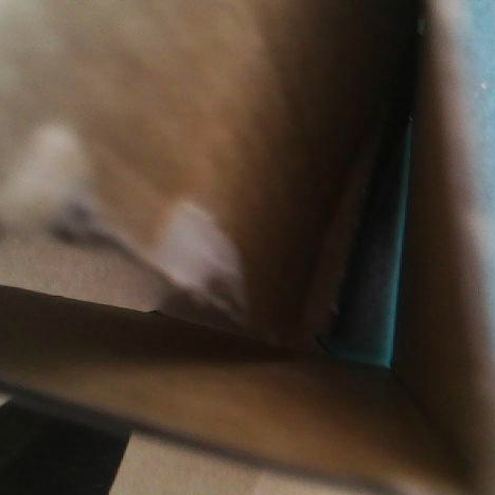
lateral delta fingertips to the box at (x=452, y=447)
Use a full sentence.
Seen from the wrist camera, the box is offset from the fingertips by 1.3 in right.
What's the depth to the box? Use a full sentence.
Judging by eye, the box is 4.2 in from the camera.
